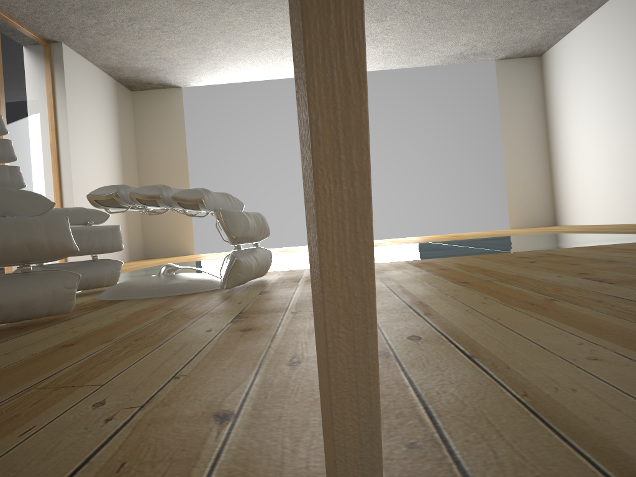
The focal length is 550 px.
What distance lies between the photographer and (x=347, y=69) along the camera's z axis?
28 centimetres

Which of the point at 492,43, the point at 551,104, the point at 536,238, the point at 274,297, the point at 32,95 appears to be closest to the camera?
the point at 274,297

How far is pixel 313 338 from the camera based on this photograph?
1001 mm

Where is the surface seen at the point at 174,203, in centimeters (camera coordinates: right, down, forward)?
(-52, -7, 201)

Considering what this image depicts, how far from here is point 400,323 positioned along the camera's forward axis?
108 cm

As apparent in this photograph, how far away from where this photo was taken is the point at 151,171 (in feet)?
26.3

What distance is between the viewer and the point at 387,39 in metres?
6.69

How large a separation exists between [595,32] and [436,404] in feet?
22.8

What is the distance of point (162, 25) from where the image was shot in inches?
225

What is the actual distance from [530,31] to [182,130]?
487cm

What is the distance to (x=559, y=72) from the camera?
7.37 metres

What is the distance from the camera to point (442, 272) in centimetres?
209

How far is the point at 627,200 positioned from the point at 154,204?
5.57m

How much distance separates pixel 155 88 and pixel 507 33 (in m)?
4.86

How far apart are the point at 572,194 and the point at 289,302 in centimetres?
670

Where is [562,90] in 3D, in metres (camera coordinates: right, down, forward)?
(3.25, -1.74, 7.33)

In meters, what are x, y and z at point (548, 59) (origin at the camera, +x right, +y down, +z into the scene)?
(3.22, -2.27, 7.67)

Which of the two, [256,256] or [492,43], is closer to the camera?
[256,256]

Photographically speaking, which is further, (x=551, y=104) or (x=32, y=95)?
(x=551, y=104)

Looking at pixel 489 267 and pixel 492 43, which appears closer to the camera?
pixel 489 267

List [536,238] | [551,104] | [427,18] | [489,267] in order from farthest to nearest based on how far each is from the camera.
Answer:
[551,104]
[427,18]
[536,238]
[489,267]

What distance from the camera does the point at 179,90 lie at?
803 centimetres

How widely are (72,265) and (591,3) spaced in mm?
6060
